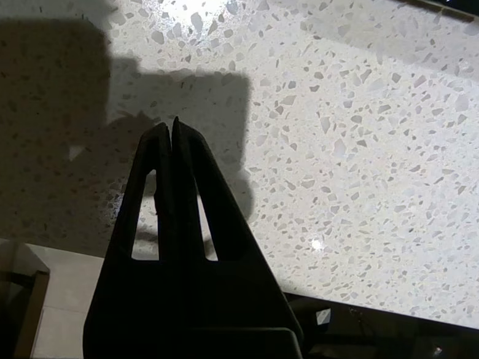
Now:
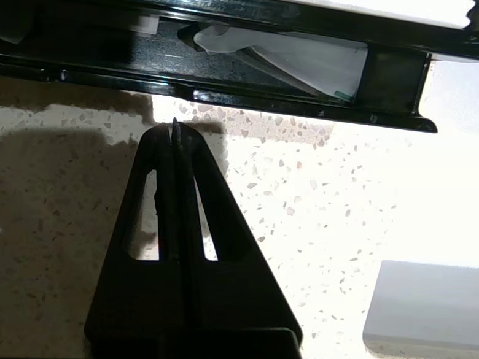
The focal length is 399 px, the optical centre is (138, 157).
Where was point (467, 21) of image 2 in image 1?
out of view
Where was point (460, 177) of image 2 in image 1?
out of view
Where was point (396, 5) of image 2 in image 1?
out of view
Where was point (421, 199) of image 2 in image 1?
out of view
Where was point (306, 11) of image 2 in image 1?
out of view
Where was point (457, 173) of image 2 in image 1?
out of view
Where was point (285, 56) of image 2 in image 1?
out of view
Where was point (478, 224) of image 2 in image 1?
out of view
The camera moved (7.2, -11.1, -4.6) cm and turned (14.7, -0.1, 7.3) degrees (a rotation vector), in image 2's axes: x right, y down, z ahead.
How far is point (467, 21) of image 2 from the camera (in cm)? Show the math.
Match in image 1: out of view, so can't triangulate
Depth ≈ 11.7 cm
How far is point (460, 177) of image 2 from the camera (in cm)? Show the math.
Match in image 1: out of view, so can't triangulate
Depth ≈ 20.3 cm
